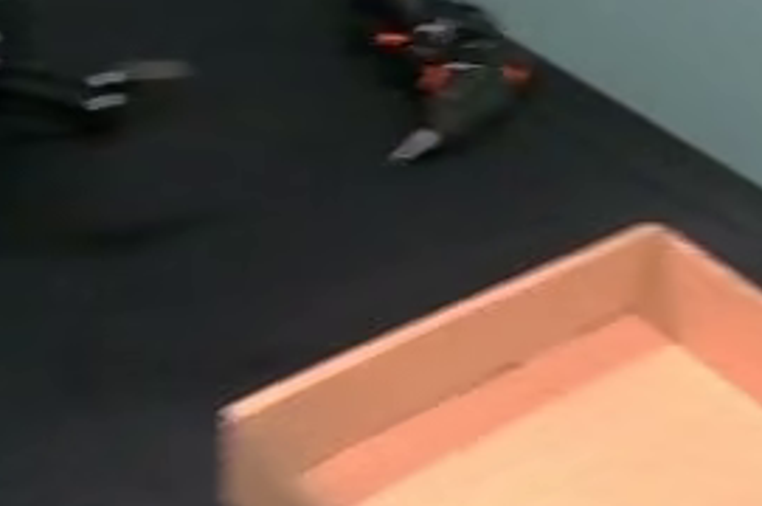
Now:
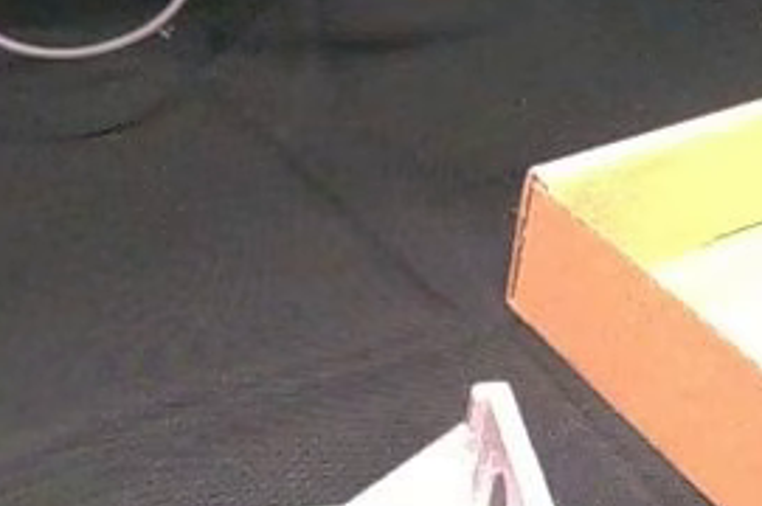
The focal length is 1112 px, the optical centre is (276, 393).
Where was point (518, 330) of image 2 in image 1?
out of view
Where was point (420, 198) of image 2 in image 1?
[159, 397]
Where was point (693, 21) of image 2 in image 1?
[393, 200]
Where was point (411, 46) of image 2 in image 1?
[157, 240]
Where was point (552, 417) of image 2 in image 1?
out of view
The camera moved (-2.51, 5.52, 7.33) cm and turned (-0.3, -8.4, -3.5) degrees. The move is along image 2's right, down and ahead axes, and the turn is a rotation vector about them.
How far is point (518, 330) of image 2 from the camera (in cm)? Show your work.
Match in image 1: out of view, so can't triangulate
Depth ≈ 28.0 cm
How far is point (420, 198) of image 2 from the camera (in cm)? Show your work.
Match in image 1: (159, 397)
Lens distortion: small
Without the rotation = (159, 397) rotated by (0.3, 8.4, 3.5) degrees = (323, 389)
Shift in y = 389 - 198 = 191 px
Pixels from centre = 389 - 393 = -4 px
Depth = (focal length * move down - pixels from centre * move ahead) / shift = (1112 * 5.52 - (-4) * 7.33) / 191 = (6138.24 - (-29.32)) / 191 = 6167.56 / 191 = 32.3 cm
